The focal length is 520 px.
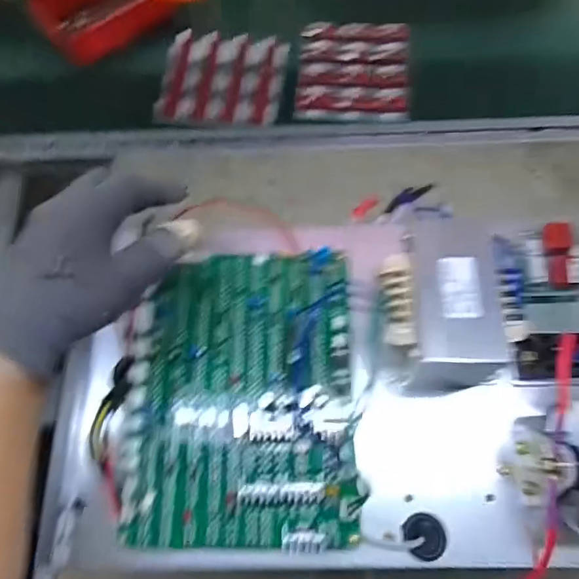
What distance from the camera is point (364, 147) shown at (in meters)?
0.759

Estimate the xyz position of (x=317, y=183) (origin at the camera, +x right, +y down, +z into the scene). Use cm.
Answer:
(4.1, -15.4, 75.8)

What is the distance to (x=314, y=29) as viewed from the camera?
828mm

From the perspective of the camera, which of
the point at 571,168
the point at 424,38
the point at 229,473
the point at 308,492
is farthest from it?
the point at 424,38

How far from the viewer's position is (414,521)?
14.27 inches

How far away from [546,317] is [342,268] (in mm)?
191

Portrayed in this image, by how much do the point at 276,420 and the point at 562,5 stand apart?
1.151 m

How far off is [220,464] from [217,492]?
1.8cm

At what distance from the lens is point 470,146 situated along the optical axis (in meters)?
0.763

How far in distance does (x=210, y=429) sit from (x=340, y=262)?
0.522ft

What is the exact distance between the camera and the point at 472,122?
76.7cm

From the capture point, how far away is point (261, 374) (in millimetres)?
382

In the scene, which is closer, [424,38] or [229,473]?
[229,473]

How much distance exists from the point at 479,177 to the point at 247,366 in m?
0.522

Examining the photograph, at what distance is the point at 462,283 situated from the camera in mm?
331

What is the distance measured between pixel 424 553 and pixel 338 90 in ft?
2.106

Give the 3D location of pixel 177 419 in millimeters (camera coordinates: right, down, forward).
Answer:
(-79, 92, 373)

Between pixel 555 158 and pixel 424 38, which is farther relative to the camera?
pixel 424 38

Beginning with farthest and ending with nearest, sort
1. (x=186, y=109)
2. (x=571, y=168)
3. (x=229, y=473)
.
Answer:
(x=186, y=109)
(x=571, y=168)
(x=229, y=473)

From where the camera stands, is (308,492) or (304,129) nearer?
(308,492)

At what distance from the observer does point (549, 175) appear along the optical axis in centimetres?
72.4

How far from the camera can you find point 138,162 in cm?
75.4

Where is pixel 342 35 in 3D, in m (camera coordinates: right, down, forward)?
(0.083, -0.399, 0.821)
